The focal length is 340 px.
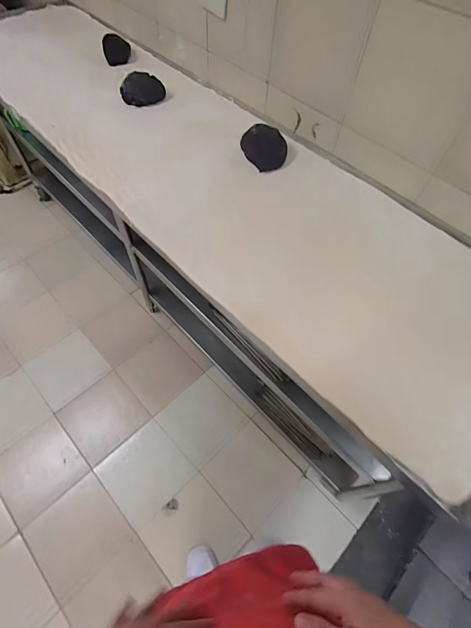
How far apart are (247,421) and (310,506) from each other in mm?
397

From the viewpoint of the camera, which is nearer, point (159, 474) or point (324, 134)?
point (324, 134)

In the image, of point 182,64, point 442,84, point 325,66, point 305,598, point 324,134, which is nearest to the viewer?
point 305,598

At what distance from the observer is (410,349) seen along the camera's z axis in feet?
2.757

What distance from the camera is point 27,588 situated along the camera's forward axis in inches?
47.18

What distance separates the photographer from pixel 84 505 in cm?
132.5

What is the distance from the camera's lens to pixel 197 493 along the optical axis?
4.386ft

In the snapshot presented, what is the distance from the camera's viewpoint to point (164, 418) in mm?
1469

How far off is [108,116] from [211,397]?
3.902ft

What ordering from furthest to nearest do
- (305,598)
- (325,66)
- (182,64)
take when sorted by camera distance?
(182,64)
(325,66)
(305,598)

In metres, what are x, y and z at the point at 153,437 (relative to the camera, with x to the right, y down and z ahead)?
(-0.344, 0.522, 1.429)

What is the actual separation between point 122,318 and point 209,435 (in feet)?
2.373

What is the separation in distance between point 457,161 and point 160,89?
102.0 centimetres

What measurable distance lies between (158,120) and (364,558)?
1.804 meters

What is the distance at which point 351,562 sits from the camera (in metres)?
1.243

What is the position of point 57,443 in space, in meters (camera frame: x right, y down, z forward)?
(-0.754, 0.548, 1.434)

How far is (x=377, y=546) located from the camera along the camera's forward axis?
4.170 ft

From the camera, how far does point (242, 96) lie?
1235 millimetres

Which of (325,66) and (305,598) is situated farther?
(325,66)

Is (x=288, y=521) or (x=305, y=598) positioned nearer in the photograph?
(x=305, y=598)

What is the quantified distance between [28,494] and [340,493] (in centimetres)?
120.6

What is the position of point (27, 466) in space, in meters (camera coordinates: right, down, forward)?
(-0.851, 0.622, 1.385)

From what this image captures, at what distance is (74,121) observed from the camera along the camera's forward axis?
119.8cm
